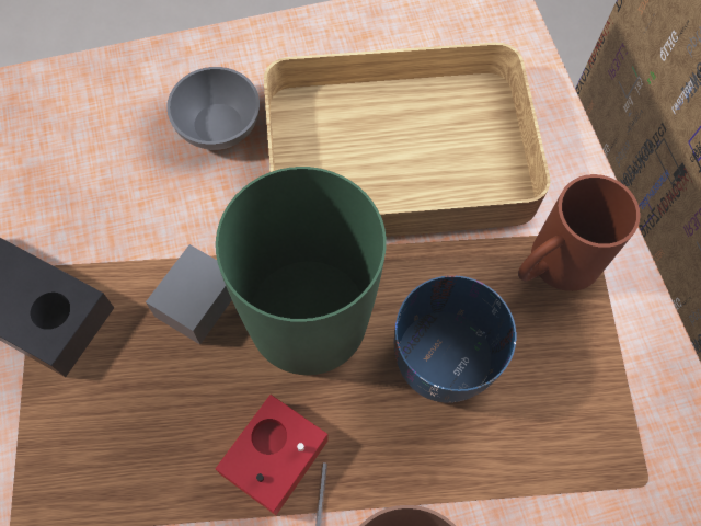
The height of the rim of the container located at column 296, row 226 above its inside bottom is 16 cm.
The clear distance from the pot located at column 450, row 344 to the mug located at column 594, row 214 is 4 cm.
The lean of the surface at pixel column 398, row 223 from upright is 0°.
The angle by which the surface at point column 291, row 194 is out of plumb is 2°.
